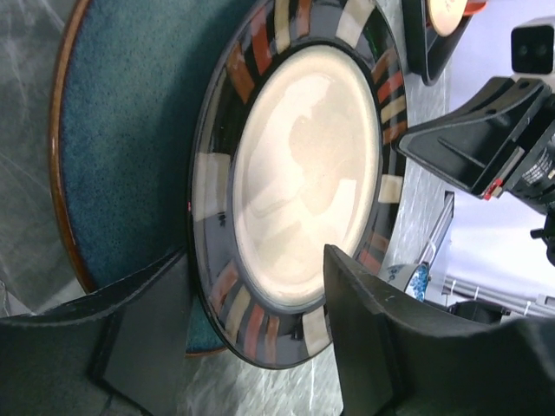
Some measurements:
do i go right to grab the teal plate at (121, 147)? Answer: no
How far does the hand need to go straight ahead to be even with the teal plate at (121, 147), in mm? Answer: 21 millimetres
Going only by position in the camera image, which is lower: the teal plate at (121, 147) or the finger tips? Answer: the finger tips
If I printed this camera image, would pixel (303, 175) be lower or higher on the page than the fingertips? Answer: higher
